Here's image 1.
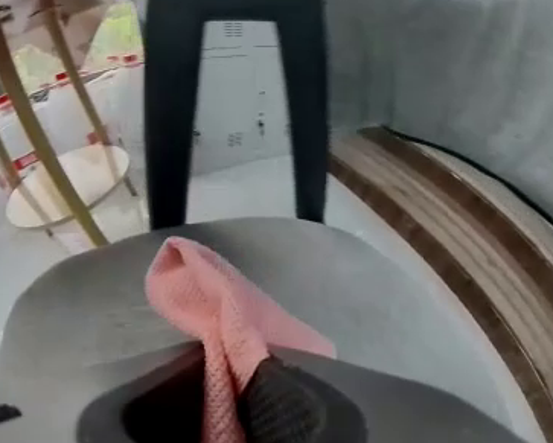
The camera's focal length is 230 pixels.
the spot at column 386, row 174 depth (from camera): 981 mm.
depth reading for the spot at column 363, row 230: 872 mm.
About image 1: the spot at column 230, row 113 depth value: 875 mm.
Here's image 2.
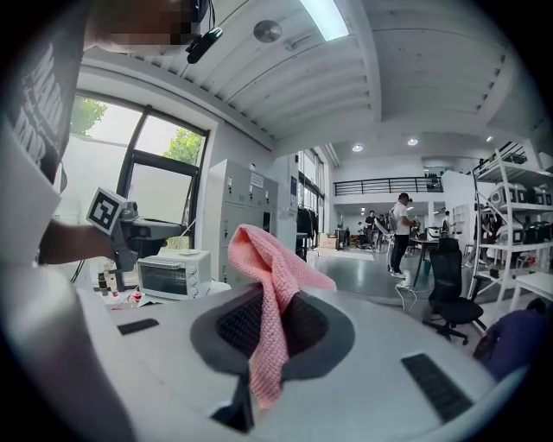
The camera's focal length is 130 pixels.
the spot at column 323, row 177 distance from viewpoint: 6016 mm.
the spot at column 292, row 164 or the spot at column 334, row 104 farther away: The spot at column 292, row 164.
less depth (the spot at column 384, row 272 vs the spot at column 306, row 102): The spot at column 306, row 102.
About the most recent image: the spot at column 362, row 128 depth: 1460 mm.
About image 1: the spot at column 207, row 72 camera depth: 726 mm.
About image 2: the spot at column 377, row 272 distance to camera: 2198 mm.
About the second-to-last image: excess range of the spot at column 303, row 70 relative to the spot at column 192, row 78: 28 mm.
